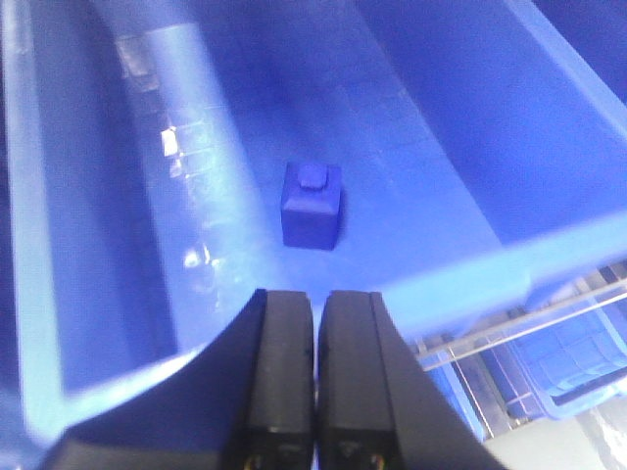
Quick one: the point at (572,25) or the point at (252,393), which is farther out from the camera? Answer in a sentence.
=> The point at (572,25) is the farther one.
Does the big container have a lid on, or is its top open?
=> Its top is open
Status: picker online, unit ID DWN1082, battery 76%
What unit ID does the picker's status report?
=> DWN1082
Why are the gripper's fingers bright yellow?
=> They aren't; they're black
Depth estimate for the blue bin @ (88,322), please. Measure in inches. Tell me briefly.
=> 10.4 inches from the camera.
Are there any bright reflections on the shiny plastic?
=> Yes, several bright glare spots
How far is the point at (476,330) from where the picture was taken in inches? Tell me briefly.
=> Depth: 14.6 inches.
